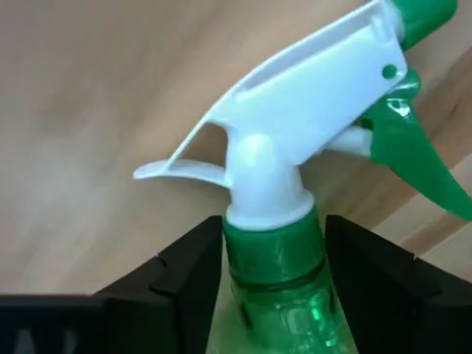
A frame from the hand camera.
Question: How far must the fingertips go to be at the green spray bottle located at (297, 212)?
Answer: 22 millimeters

